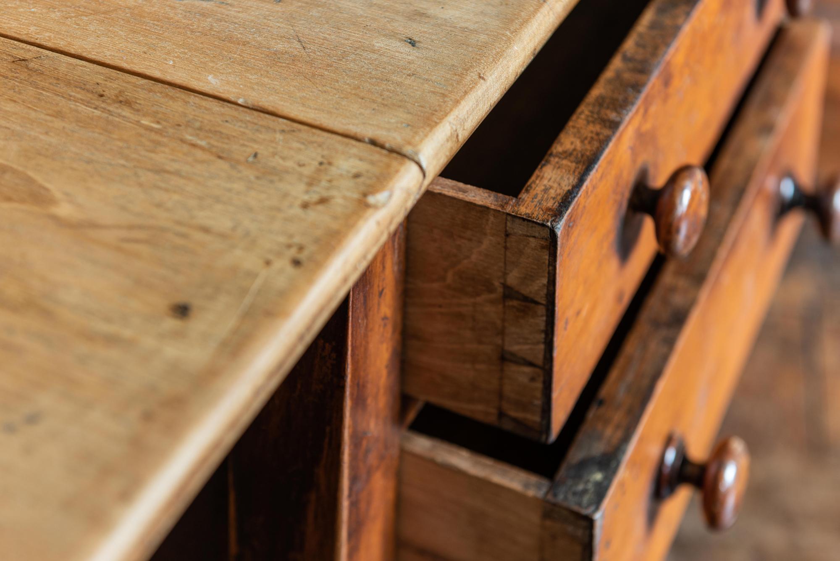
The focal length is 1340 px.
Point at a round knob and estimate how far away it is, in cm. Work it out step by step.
Location: (709, 478)
Endpoints: (662, 459), (743, 492)
Span in pixels = √((743 - 662)² + (492 - 459)²) = 87 px
Real span ≈ 4.0 cm
Depth = focal length · real span / span in pixels = 1340 · 4.0 / 87 = 61.6 cm
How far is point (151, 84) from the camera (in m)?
0.457
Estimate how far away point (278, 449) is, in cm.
55.1
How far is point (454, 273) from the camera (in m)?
0.524
